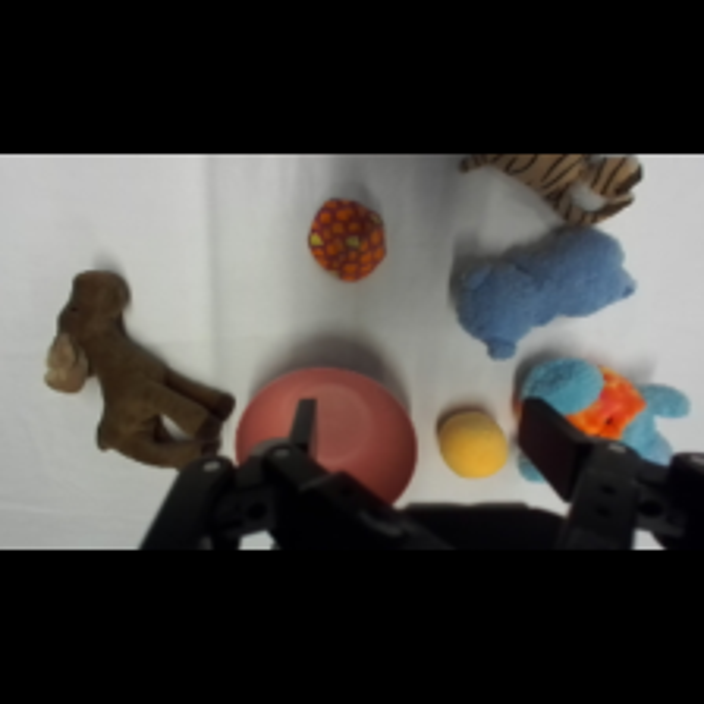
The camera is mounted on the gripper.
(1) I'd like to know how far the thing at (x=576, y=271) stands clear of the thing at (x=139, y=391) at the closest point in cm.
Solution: 24.3 cm
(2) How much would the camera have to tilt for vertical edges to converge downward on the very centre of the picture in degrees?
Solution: 17°
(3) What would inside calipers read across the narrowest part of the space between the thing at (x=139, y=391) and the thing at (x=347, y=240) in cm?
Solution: 16.8 cm
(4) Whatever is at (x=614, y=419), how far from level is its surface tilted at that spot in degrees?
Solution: 7°
